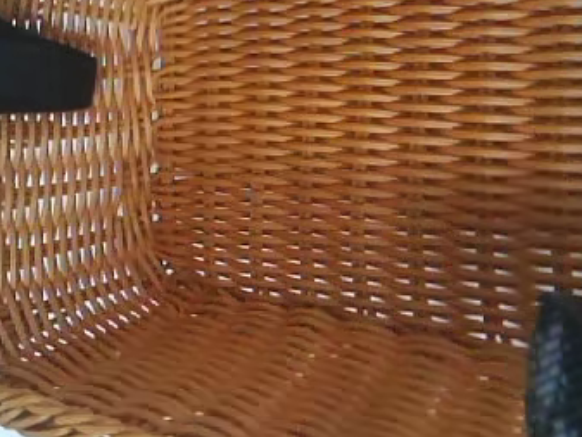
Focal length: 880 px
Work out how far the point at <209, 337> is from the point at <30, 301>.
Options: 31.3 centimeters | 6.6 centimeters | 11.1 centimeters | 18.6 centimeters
6.6 centimeters
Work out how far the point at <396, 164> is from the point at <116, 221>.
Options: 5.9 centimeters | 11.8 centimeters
11.8 centimeters
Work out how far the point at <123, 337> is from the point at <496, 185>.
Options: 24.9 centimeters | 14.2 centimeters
14.2 centimeters
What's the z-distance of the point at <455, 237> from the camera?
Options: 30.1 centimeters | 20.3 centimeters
30.1 centimeters
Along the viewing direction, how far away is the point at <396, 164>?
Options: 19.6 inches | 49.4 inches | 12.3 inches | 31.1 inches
12.3 inches
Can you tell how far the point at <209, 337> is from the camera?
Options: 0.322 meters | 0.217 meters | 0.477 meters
0.322 meters
